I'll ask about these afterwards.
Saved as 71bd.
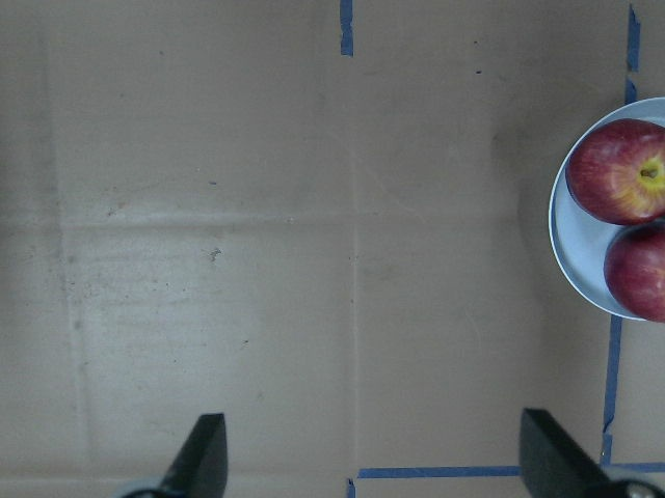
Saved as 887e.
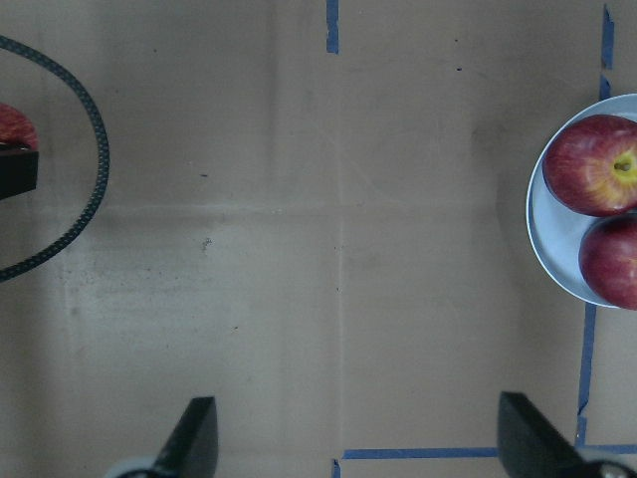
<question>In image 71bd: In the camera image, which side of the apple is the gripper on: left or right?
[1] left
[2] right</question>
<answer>1</answer>
